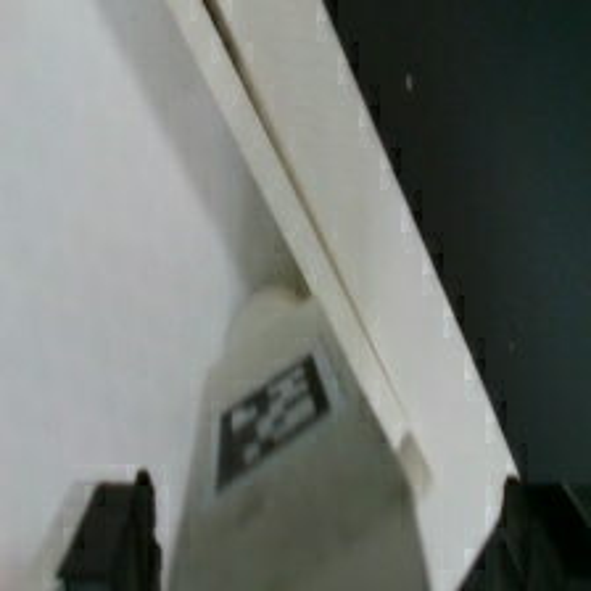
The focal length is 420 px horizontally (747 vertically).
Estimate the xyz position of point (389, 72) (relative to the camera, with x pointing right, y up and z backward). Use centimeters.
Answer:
(2.9, 4.0, -13.6)

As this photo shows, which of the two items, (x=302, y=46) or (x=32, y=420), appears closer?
(x=302, y=46)

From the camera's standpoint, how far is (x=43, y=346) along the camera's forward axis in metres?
0.126

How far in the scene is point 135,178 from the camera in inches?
4.94

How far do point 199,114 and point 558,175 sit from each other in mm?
124

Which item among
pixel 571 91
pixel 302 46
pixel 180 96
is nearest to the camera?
pixel 302 46

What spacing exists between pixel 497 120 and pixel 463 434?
0.064 metres

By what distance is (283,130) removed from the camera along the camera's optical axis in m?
0.105

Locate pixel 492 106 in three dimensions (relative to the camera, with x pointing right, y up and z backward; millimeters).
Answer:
(65, 35, -142)

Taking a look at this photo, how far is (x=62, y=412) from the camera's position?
5.06 inches

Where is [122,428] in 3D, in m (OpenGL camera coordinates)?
(-0.056, -0.024, -0.131)

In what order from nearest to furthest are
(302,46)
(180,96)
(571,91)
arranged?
(302,46)
(180,96)
(571,91)

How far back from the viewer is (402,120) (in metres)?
0.138

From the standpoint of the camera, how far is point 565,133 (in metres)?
0.147

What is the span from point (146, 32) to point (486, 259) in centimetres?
11.9

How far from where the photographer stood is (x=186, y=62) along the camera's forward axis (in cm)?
12.4

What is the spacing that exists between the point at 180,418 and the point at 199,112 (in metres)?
0.054

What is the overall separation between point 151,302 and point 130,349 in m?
0.011

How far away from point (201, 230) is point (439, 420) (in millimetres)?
77

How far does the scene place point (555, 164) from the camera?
14.8 centimetres

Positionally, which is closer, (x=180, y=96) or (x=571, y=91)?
(x=180, y=96)

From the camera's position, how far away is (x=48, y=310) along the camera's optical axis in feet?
0.411
